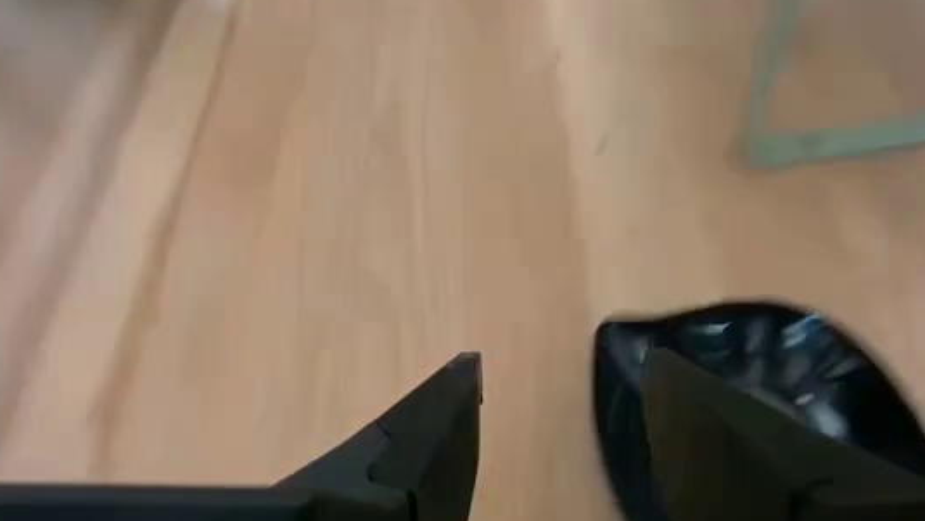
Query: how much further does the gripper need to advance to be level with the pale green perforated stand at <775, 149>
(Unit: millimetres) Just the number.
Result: 138
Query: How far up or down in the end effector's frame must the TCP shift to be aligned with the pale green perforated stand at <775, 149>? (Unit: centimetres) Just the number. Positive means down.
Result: -2.4
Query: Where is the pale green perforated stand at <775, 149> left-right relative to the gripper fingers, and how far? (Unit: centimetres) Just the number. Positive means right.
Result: 10.1
